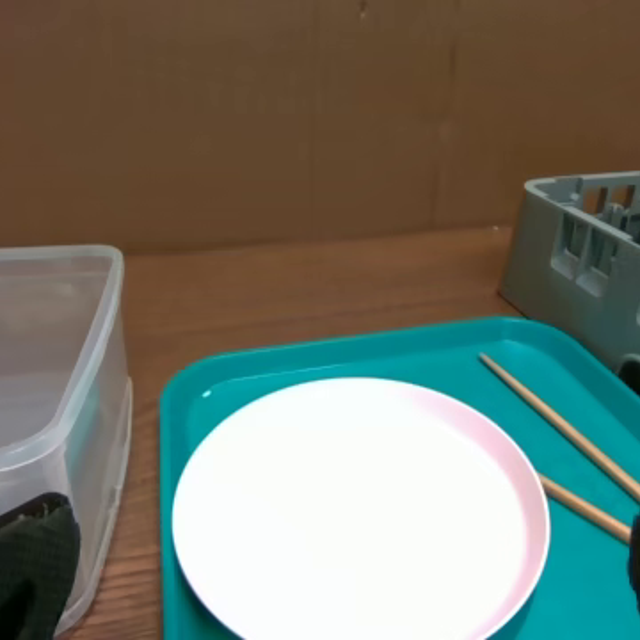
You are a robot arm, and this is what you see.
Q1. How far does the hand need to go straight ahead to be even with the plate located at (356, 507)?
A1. approx. 0.160 m

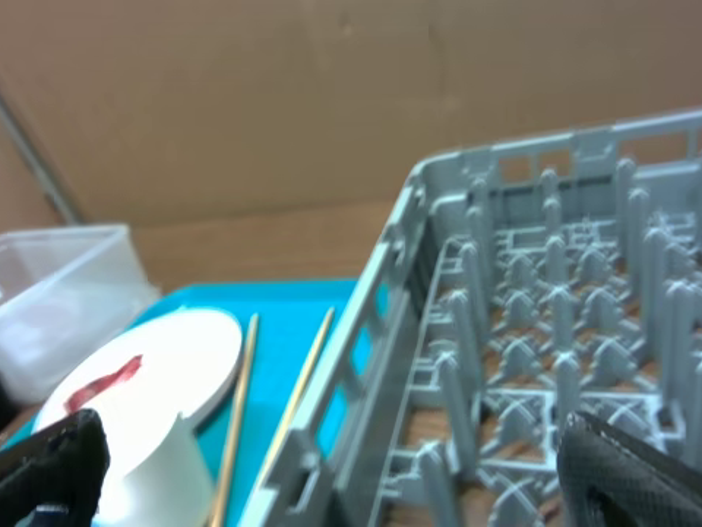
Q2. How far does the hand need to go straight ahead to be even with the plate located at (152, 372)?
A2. approx. 0.275 m

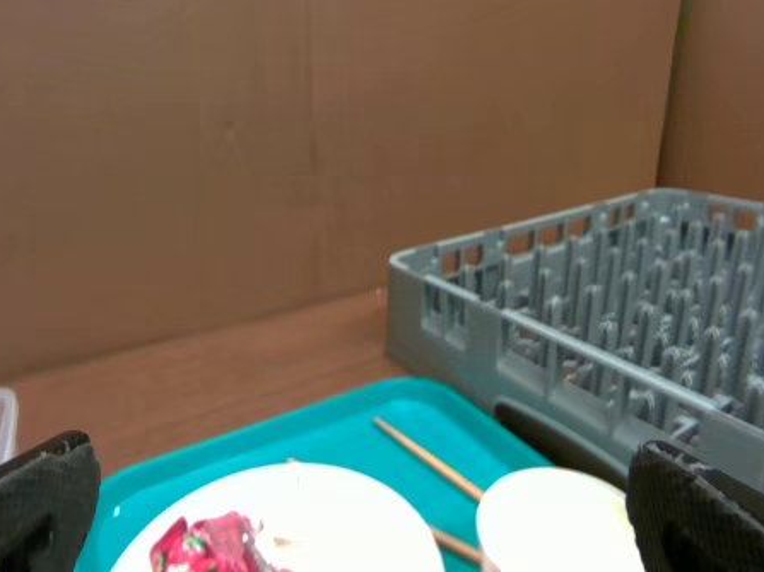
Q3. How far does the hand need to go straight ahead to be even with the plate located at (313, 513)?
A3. approx. 0.185 m

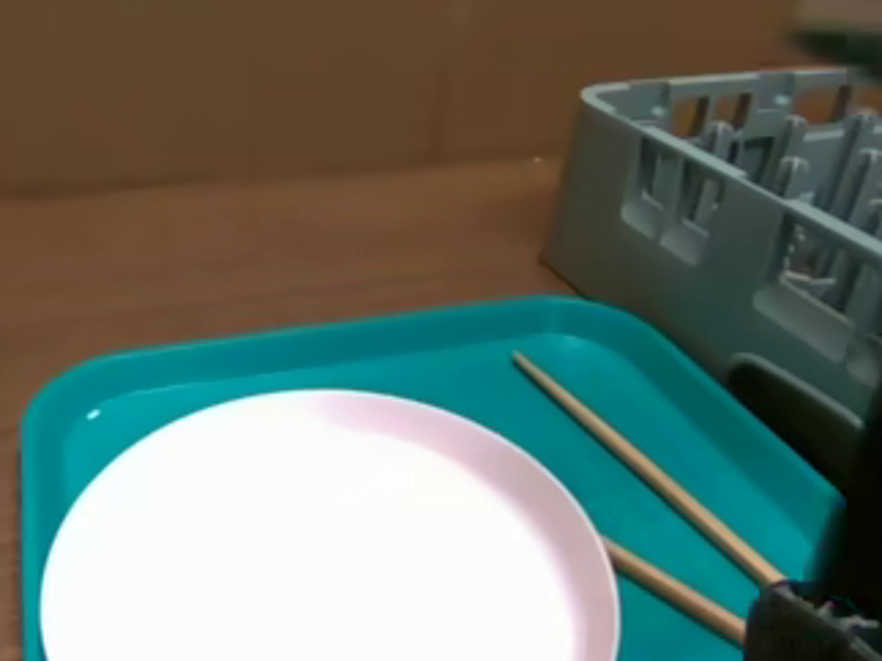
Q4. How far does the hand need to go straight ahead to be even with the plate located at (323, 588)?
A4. approx. 0.161 m

